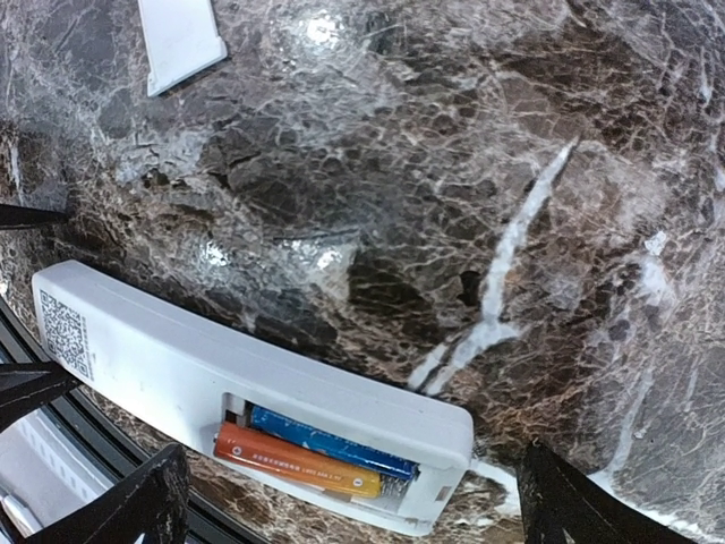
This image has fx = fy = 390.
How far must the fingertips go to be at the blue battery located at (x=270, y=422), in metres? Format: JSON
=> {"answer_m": 0.026}
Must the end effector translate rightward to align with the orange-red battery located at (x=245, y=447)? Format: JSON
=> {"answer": false}
